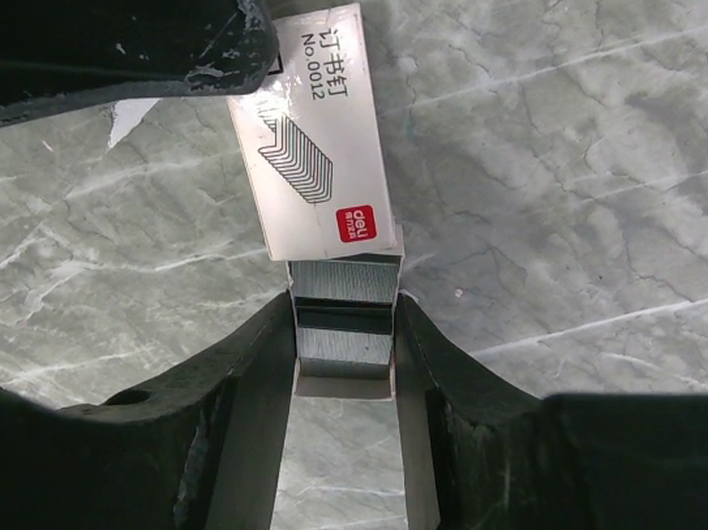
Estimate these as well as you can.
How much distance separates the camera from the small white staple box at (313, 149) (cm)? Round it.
Approx. 11 centimeters.
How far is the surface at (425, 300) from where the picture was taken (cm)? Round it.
Approx. 15 centimeters.
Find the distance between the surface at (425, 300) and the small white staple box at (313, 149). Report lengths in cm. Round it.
Approx. 6 centimeters.
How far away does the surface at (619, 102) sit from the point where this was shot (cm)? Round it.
Approx. 12 centimeters.
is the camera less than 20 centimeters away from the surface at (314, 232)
Yep.
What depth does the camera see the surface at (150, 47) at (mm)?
Approx. 75 millimeters.
